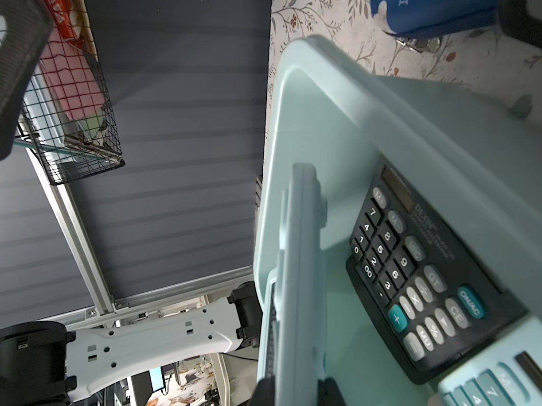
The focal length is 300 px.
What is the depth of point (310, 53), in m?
0.126
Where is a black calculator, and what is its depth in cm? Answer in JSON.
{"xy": [438, 305], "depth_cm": 18.5}
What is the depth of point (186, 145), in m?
0.569
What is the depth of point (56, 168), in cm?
39.6
